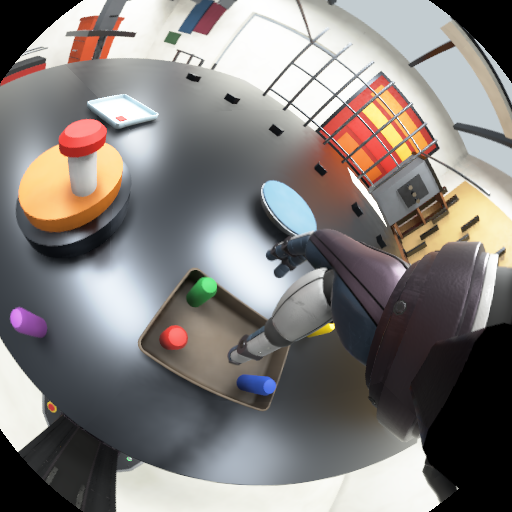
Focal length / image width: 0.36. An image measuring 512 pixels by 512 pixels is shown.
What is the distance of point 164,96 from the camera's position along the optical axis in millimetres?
421

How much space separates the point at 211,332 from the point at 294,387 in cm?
15.8

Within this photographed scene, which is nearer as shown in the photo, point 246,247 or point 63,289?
point 63,289

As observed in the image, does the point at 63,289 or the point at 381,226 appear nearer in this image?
the point at 63,289

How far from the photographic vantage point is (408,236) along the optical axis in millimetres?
2361

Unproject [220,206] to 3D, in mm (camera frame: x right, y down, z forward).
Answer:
(-64, -89, 321)

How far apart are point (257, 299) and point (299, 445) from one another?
10.19 inches

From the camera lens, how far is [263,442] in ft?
0.524

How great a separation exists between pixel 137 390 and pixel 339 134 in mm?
4054

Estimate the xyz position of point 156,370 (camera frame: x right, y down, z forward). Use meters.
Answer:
(-0.105, 0.121, 0.151)

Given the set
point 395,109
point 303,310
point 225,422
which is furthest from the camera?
point 395,109

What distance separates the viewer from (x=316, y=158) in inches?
39.97

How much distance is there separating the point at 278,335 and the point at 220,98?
1038mm

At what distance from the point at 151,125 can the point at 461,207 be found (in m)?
3.578

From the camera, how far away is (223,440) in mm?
141

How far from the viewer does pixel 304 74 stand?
2.317m

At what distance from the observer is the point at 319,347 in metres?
0.298

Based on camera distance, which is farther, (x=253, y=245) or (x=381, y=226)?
(x=381, y=226)

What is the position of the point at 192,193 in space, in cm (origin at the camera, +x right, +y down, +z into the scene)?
(-11.0, -10.8, 29.7)

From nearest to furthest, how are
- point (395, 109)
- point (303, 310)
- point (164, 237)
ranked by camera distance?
point (303, 310)
point (164, 237)
point (395, 109)

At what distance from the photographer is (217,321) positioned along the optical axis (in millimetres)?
219

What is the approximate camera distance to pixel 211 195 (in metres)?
0.321

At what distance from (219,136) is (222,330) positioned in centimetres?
50.3
